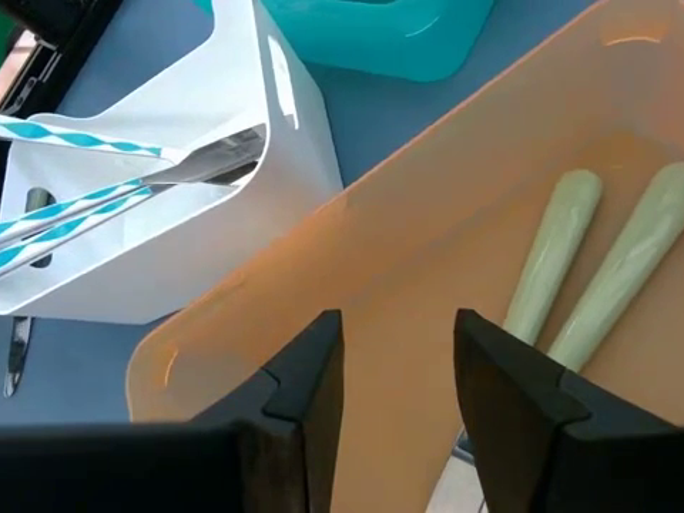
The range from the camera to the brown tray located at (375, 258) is twenty-two centimetres.
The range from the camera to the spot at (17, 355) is thirty-eight centimetres.
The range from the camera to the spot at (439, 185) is nineteen centimetres.
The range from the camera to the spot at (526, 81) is seventeen centimetres.
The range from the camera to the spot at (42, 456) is four centimetres.
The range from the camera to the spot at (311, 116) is twenty-five centimetres.
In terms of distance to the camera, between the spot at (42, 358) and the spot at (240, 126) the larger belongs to the spot at (42, 358).
